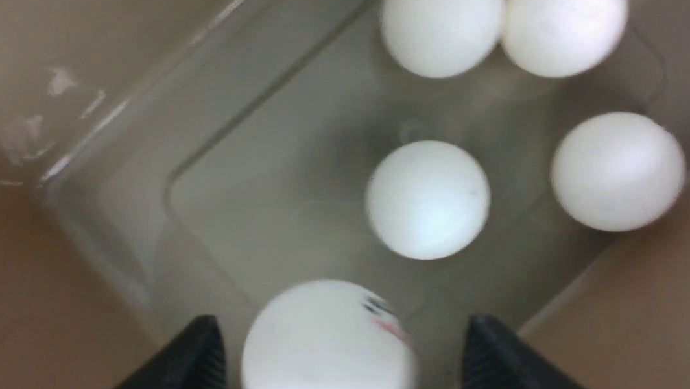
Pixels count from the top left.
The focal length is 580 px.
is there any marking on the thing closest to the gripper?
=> yeah, it has a small bit of black and red printing on it.
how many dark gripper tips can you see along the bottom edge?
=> just two
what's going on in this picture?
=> a gripper is over a greyish bin with some smooth white balls scattered in it, and one of the balls is near its fingers.
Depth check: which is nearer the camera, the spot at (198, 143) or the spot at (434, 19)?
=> the spot at (434, 19)
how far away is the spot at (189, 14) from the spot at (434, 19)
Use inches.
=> 3 inches
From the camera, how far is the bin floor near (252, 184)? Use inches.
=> 8 inches
